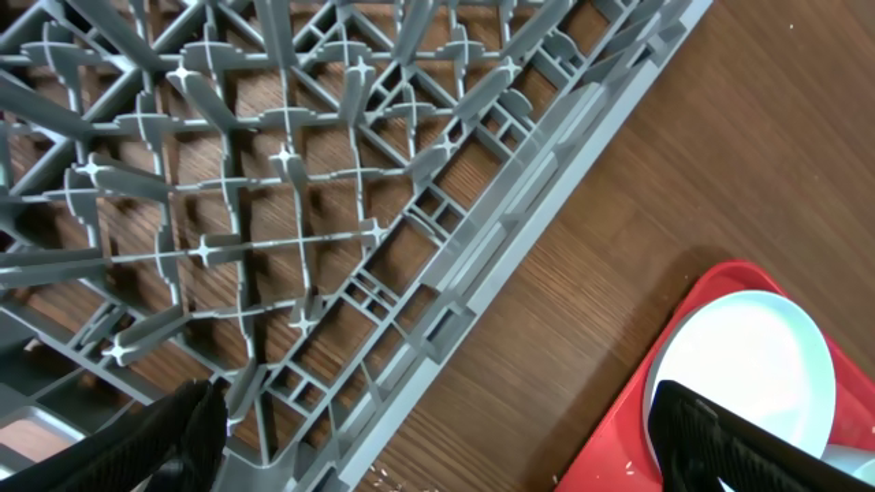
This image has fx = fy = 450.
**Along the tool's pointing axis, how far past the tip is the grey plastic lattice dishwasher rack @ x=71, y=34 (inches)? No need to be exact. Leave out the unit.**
8

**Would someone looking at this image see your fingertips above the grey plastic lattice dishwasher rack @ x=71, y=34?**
no

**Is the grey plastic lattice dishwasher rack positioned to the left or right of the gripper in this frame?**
left

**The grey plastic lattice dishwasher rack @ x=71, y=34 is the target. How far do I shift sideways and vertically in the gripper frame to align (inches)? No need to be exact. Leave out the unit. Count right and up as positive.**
[-8, 3]

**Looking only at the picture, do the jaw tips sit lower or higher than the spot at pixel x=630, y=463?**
higher

